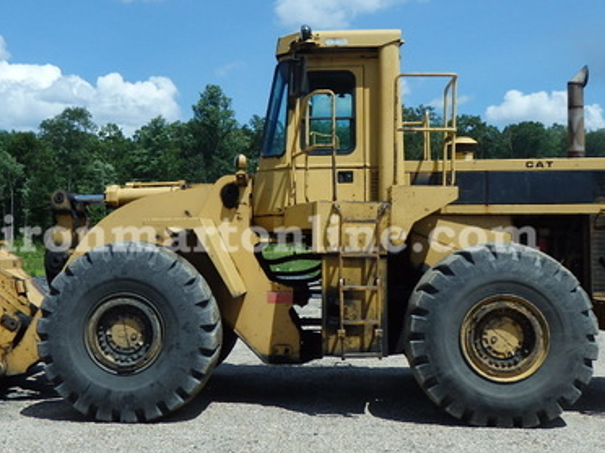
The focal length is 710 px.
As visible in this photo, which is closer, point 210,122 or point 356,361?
point 356,361

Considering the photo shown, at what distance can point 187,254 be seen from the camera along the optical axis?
20.7 feet

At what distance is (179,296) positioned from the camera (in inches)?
222

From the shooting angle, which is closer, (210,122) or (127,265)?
(127,265)

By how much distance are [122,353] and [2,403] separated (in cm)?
139

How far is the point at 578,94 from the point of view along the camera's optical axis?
21.8ft

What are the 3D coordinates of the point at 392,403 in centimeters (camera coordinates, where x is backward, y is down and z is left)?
(-634, 158, -80)

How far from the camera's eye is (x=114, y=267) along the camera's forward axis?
571cm

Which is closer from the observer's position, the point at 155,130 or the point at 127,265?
the point at 127,265

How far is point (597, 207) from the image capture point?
20.2 ft

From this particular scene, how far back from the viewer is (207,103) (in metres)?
59.7

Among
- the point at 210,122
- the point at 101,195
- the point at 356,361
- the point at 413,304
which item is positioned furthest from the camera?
the point at 210,122

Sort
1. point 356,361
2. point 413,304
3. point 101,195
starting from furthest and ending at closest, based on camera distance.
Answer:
point 356,361 → point 101,195 → point 413,304

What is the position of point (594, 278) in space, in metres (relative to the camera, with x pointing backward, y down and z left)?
(-6.16, 0.44, -2.48)

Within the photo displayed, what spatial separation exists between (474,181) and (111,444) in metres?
3.63

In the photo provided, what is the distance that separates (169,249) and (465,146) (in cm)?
291

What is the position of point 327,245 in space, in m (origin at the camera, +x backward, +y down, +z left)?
(-5.89, 0.16, -0.21)

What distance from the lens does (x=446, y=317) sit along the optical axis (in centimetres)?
555

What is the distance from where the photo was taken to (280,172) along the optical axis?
6206 millimetres

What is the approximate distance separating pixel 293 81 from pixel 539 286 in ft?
8.57

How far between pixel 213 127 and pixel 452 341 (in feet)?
183

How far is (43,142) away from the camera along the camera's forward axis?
7490 cm

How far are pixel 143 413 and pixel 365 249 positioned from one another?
2210 millimetres
